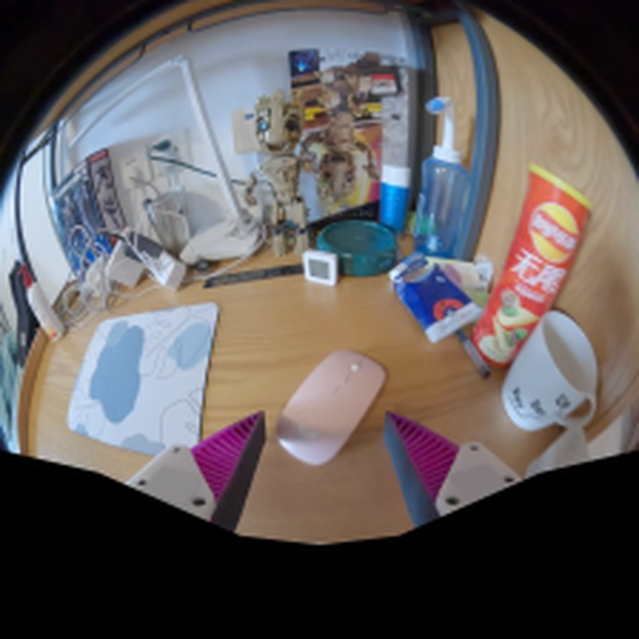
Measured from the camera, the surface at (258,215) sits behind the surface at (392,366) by 0.188 m.
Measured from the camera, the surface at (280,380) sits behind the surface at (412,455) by 0.141 m.
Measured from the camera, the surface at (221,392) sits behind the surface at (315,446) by 0.057 m.
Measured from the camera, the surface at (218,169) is 0.333 m away.
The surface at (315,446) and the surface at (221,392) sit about 0.115 m from each other.
